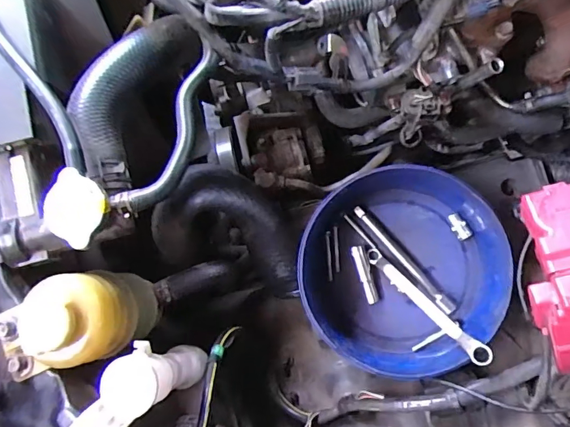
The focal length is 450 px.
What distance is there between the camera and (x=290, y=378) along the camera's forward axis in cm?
53.1

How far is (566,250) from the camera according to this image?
1.039ft

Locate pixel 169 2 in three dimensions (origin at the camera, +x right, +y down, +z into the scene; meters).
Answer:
(-0.094, -0.170, 0.365)

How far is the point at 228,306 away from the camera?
55.7 centimetres

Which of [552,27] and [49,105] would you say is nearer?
[49,105]

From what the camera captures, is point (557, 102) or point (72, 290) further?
point (557, 102)

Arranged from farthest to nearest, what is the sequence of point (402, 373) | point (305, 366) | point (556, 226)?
point (305, 366) → point (402, 373) → point (556, 226)

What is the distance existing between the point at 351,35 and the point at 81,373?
0.397 metres

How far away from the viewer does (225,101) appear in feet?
2.040

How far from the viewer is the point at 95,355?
0.352 metres

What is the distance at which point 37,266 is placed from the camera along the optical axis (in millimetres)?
372

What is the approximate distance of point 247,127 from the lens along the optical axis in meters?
0.557

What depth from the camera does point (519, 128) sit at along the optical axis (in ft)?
1.692

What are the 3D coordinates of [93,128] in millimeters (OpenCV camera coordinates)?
(-151, -67, 358)

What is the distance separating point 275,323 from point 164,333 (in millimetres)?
134

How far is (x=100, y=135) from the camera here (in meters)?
0.360

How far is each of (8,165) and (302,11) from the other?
25.9cm

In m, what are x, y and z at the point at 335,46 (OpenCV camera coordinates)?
(0.046, -0.154, 0.418)

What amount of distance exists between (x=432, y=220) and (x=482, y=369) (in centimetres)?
16.0

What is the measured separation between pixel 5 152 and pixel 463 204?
0.438m

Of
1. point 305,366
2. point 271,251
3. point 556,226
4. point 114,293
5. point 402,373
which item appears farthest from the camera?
point 305,366

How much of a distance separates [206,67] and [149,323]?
23.6 centimetres

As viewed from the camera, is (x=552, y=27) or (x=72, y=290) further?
(x=552, y=27)
